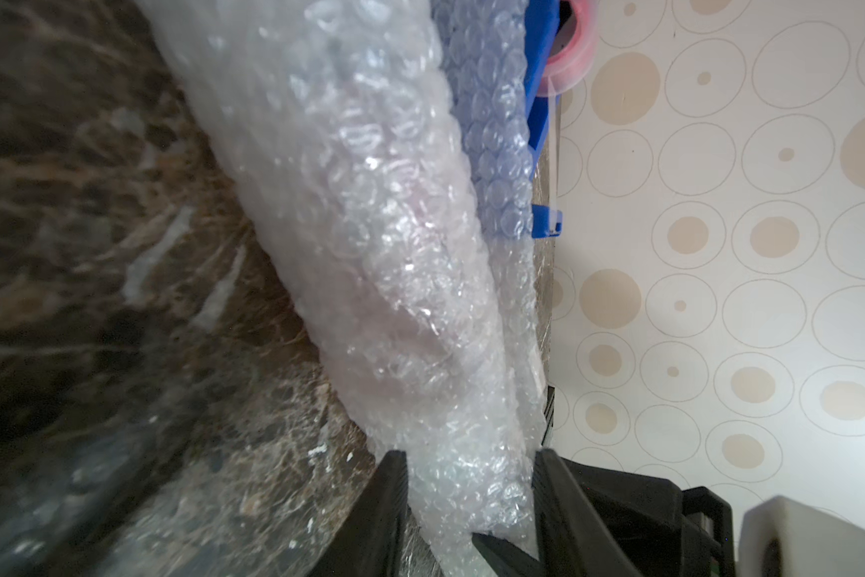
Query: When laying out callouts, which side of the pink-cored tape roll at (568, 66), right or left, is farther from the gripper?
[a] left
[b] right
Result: b
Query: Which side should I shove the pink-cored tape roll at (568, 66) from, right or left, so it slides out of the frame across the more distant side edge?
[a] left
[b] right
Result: b
